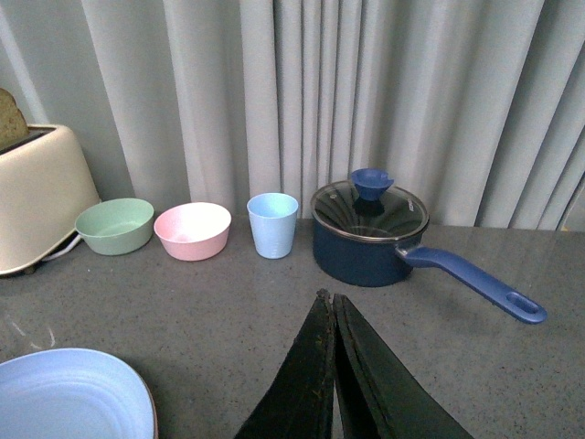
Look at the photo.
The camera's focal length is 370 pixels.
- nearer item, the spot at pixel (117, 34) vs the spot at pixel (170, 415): The spot at pixel (170, 415).
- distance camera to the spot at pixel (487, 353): 41 centimeters.
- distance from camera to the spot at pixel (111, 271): 53 centimeters.
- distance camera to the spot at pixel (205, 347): 41 centimeters.
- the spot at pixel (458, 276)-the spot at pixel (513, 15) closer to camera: The spot at pixel (458, 276).
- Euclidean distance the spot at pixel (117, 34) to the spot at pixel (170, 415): 51 centimeters.
